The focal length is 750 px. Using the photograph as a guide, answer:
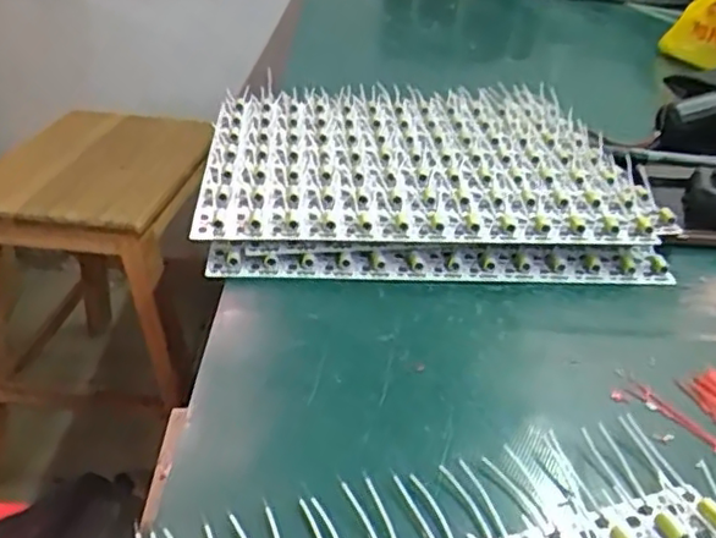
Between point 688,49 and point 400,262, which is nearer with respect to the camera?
point 400,262

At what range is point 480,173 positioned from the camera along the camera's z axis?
0.523 meters

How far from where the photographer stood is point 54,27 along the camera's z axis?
1.381m

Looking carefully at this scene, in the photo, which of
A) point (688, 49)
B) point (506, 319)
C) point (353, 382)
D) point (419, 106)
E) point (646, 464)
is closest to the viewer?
point (646, 464)

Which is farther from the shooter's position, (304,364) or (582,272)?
(582,272)

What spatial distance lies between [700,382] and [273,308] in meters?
0.228

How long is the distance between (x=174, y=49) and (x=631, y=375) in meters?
1.115

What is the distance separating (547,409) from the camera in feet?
1.146

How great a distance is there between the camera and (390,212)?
0.477 meters

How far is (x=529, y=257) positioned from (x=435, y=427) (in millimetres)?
162

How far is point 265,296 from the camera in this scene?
43.2 centimetres

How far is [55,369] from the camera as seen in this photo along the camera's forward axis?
4.888 feet

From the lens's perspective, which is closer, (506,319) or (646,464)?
(646,464)

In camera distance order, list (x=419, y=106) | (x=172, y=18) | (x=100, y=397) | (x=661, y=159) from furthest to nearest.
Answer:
(x=172, y=18), (x=100, y=397), (x=419, y=106), (x=661, y=159)

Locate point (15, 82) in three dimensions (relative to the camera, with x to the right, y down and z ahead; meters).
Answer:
(-0.663, -0.361, 1.447)

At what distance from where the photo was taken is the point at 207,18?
1220 mm

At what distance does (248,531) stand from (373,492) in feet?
0.172

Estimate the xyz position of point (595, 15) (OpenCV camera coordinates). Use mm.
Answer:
(320, -341, 1007)

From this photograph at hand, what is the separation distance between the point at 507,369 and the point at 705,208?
0.225 meters

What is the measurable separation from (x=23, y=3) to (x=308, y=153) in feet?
3.581

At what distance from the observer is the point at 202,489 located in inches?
11.99

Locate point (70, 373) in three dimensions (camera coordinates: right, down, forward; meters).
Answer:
(-0.567, 0.206, 1.474)

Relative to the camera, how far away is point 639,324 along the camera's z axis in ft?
1.380
